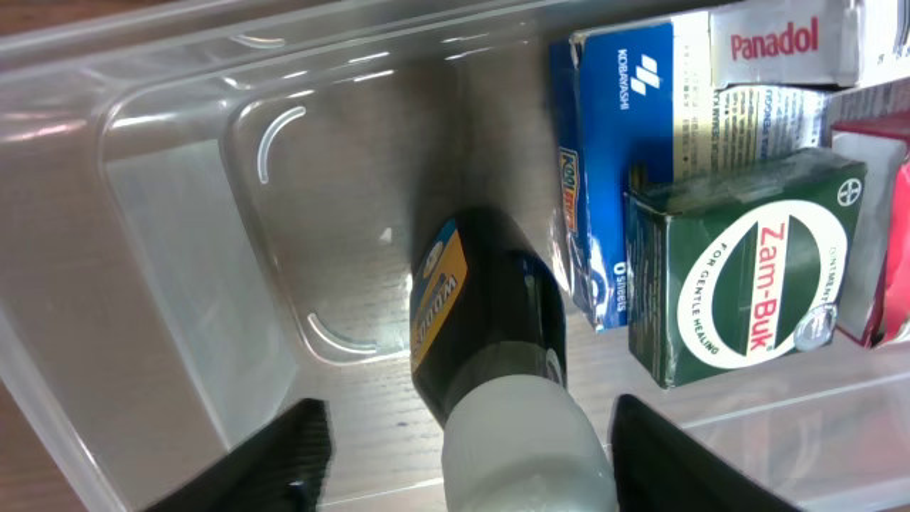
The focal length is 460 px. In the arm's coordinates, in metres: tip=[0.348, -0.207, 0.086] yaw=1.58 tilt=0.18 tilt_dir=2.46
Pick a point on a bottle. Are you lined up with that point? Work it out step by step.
Bottle: at (526, 462)
Where the gripper would land: (430, 266)
Error right in the image ~ 0.009 m
Error up in the image ~ 0.008 m, ignoring height (the point only appears below the landing spot because of the viewpoint)
Image right, in the arm's axes = (cos(yaw), sin(yaw)) = (cos(1.58), sin(1.58)) = (-0.009, 1.000)
Image up, in the arm's axes = (-sin(yaw), cos(yaw)) = (-1.000, -0.009)
Move = error right * image right + error up * image up = 0.009 * (-0.009, 1.000) + 0.008 * (-1.000, -0.009) = (-0.008, 0.009) m
Target = tip + move = (0.348, -0.207) + (-0.008, 0.009) = (0.340, -0.198) m
Length of the move = sqrt((-0.008)**2 + 0.009**2) = 0.012 m
Lined up (within 0.02 m)? 0.012 < 0.02, so yes
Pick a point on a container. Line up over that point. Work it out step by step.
Container: at (235, 134)
Where the gripper would land: (430, 266)
Error right in the image ~ -0.068 m
Error up in the image ~ 0.052 m
Image right, in the arm's axes = (cos(yaw), sin(yaw)) = (cos(1.58), sin(1.58)) = (-0.009, 1.000)
Image up, in the arm's axes = (-sin(yaw), cos(yaw)) = (-1.000, -0.009)
Move = error right * image right + error up * image up = -0.068 * (-0.009, 1.000) + 0.052 * (-1.000, -0.009) = (-0.051, -0.068) m
Target = tip + move = (0.348, -0.207) + (-0.051, -0.068) = (0.297, -0.275) m
Length of the move = sqrt((-0.051)**2 + (-0.068)**2) = 0.085 m
Lined up before the move (within 0.02 m)? 0.085 >= 0.02, so no
